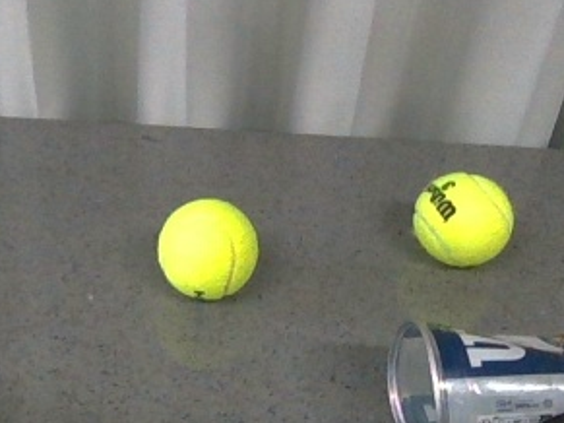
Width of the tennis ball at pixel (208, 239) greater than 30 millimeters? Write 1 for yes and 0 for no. 1
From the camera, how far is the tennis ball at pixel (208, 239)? 0.499 meters, roughly.
